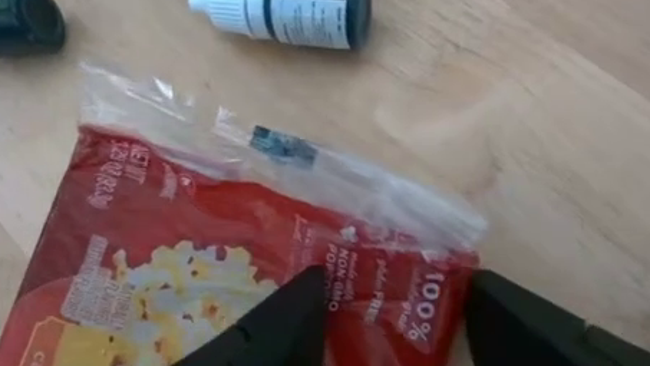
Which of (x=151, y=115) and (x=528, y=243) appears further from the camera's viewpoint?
(x=151, y=115)

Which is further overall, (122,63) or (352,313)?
(122,63)

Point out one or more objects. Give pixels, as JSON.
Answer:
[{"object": "red snack packet", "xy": [246, 302]}]

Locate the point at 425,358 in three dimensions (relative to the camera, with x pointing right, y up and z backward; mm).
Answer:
(19, -34, -87)

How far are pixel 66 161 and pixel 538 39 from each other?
119 millimetres

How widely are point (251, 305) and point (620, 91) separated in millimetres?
89

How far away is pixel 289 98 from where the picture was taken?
113 millimetres

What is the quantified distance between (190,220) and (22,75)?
0.073 meters

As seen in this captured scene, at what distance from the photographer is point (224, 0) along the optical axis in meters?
0.107

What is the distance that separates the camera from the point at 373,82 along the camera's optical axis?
0.357 feet

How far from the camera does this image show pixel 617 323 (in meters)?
0.088

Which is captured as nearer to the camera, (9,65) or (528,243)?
(528,243)

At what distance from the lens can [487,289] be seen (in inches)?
3.49

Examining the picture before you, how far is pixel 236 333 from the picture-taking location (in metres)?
0.071

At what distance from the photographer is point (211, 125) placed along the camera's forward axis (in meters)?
0.116

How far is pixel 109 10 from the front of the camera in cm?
12.9

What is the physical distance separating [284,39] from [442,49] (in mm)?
36

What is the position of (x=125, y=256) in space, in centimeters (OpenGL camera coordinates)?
(-4.2, -1.5, -9.8)
